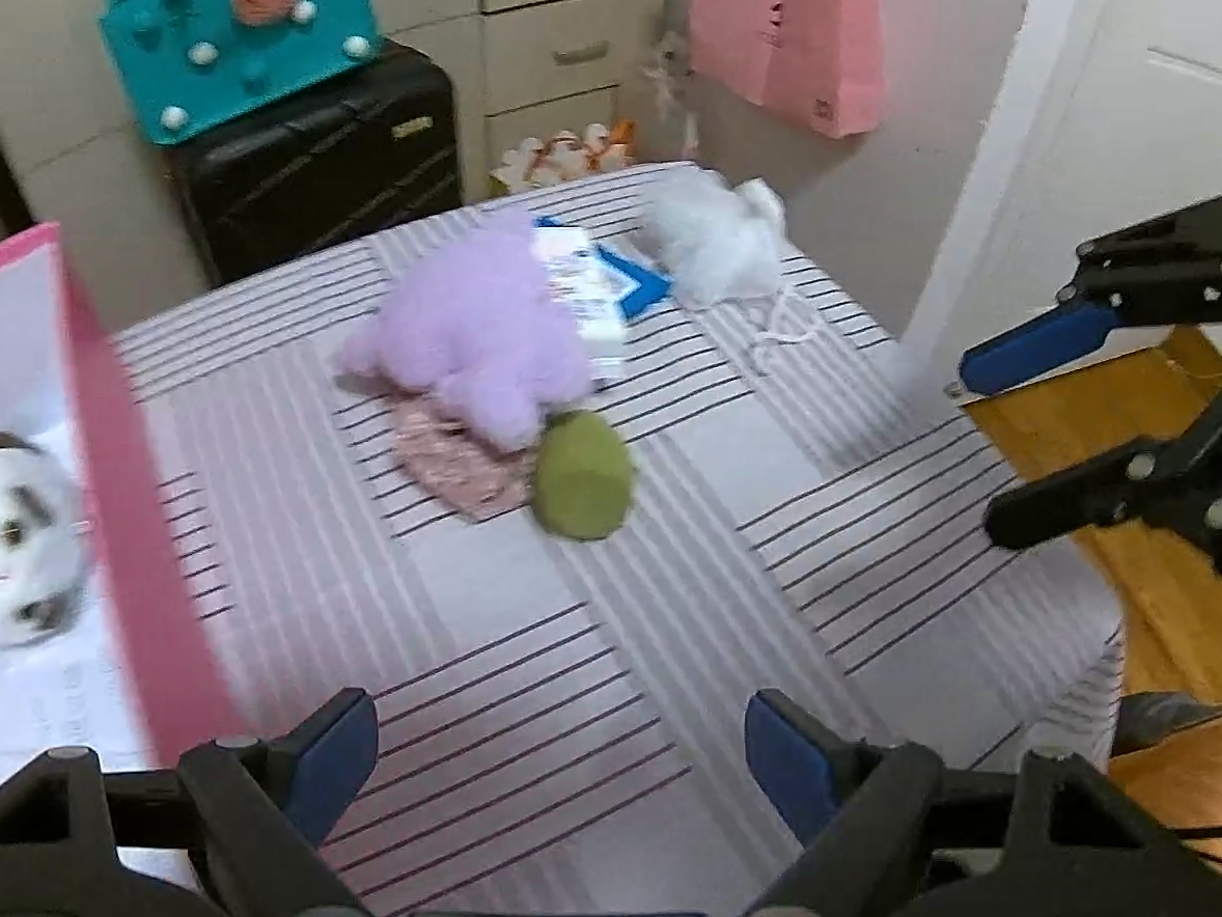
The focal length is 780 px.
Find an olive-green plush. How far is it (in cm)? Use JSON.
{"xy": [584, 490], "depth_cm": 29.0}
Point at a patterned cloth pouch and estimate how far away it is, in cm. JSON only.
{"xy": [457, 469], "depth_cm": 29.9}
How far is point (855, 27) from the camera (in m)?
0.73
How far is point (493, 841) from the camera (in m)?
0.24
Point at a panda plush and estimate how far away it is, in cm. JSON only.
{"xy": [1, 547], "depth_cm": 23.2}
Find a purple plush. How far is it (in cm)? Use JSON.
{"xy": [478, 350], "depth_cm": 27.8}
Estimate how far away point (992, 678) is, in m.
0.28
